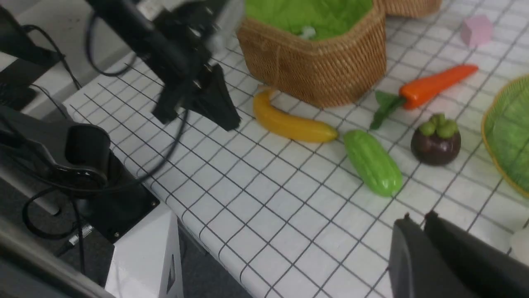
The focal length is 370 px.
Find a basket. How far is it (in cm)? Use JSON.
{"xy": [325, 70], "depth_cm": 58.4}
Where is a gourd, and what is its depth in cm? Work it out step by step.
Position in the image: (372, 160)
Edge pixels: (348, 131), (395, 193)
Apparent size = √((395 − 348)² + (193 − 131)²) = 78 px
Real size ≈ 11.6 cm
Depth = focal length × real size / apparent size = 370 × 11.6 / 78 = 55.0 cm
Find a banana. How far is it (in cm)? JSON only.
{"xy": [294, 127], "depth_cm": 60.6}
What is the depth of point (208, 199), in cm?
59.4
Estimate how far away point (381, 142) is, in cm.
57.8
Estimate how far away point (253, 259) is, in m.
0.511
